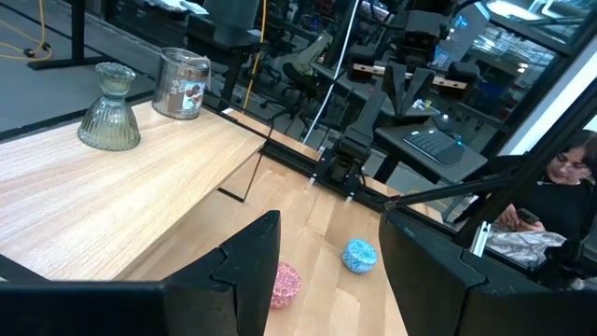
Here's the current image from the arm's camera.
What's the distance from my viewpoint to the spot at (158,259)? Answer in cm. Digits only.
43.7
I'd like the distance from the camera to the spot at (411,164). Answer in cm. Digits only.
112.2
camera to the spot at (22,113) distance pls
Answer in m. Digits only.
1.810
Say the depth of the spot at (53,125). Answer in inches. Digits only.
71.2
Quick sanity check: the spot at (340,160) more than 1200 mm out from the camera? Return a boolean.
false
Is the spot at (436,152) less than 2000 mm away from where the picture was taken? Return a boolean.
true
